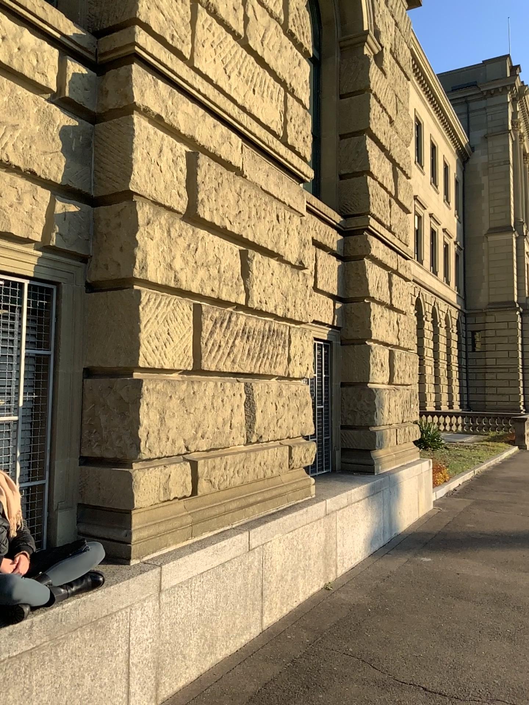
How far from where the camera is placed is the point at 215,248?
4.03 meters

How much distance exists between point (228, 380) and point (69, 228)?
145 centimetres

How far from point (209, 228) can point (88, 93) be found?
3.59 feet

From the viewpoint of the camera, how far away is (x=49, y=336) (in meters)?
3.28

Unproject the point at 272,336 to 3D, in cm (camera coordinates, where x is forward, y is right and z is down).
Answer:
(472, 8, -7)

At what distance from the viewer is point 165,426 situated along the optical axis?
3.40 meters

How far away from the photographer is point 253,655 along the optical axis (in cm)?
367

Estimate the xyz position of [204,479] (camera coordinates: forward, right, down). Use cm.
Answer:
(377, -38, 87)

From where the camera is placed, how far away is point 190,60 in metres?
3.85

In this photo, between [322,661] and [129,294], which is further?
[322,661]

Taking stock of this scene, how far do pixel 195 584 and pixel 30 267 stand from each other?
202cm

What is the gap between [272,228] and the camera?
193 inches

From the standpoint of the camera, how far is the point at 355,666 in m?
3.55

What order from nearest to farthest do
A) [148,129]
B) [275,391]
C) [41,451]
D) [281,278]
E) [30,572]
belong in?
[30,572], [41,451], [148,129], [275,391], [281,278]

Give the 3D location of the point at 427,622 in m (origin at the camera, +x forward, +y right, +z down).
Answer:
(4.19, 1.17, 1.99)

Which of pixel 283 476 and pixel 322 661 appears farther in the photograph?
pixel 283 476

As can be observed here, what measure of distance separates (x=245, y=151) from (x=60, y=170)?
168cm

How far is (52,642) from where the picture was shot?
8.18 feet

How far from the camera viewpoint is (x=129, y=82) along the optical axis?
3.45 meters

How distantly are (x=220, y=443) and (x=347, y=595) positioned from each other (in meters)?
1.87

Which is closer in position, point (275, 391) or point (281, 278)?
point (275, 391)

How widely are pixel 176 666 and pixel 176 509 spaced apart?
2.75ft

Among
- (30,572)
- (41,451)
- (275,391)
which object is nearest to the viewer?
(30,572)
